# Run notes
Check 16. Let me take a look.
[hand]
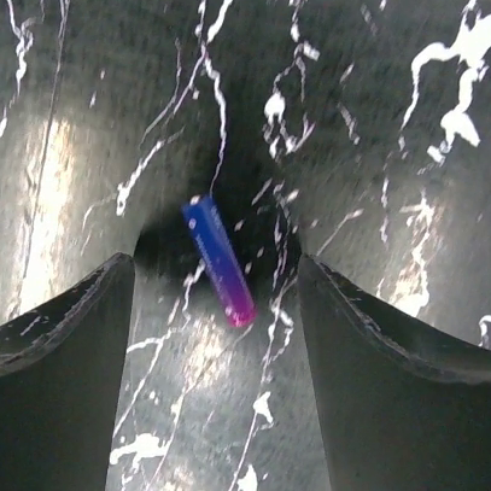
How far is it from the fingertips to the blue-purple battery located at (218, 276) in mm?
4 millimeters
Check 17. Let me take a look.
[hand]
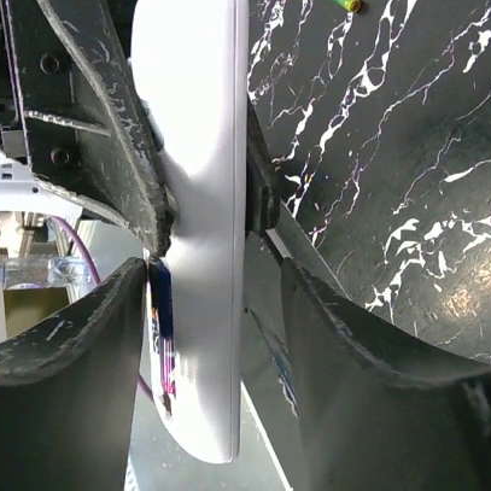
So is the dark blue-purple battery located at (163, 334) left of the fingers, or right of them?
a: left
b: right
a
